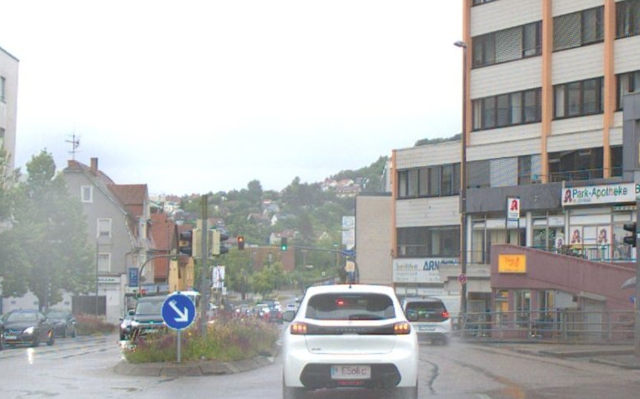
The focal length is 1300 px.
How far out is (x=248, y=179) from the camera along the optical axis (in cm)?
2247

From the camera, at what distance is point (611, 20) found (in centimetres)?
7088

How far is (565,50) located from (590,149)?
5.85m

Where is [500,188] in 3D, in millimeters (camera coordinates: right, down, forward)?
(9599, -557, 69214)

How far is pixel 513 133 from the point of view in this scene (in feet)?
255

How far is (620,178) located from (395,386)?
4846 centimetres

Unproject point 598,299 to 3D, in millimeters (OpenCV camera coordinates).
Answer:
(10321, 3537, 48167)

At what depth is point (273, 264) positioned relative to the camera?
22.5 m

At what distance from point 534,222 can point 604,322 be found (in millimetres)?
19720

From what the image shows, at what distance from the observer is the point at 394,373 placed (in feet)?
49.5

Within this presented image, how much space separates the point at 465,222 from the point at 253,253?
50.3 meters

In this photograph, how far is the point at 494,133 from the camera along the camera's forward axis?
79.4 meters

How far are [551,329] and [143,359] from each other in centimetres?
2504

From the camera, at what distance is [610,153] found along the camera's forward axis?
70419 millimetres

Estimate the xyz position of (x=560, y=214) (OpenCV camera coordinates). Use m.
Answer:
(12.23, 0.72, 66.20)

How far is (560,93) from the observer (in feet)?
246

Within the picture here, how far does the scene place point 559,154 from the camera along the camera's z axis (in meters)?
74.0
